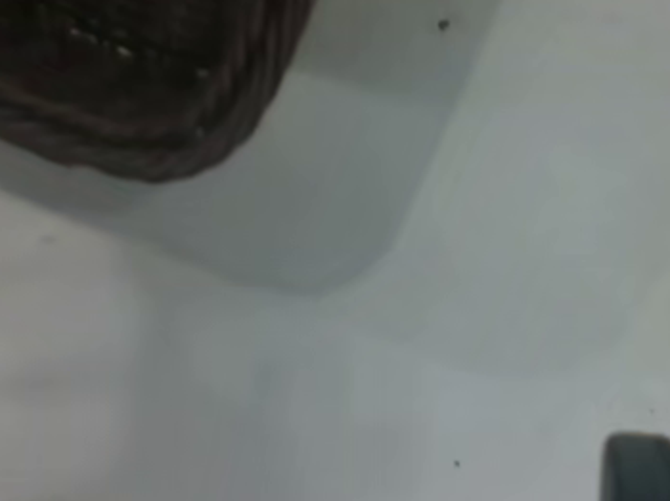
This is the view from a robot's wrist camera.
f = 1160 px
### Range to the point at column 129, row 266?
Approx. 47.6 cm

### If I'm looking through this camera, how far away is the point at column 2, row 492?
Approx. 46.2 cm

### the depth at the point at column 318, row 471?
Approx. 43.1 cm

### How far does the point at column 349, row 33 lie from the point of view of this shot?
Approx. 48.1 cm

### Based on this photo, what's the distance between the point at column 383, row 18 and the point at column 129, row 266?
Approx. 14.5 cm

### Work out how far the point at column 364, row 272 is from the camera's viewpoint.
Approx. 44.8 cm

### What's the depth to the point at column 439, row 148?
Approx. 45.5 cm

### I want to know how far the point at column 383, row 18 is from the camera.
Approx. 47.9 cm

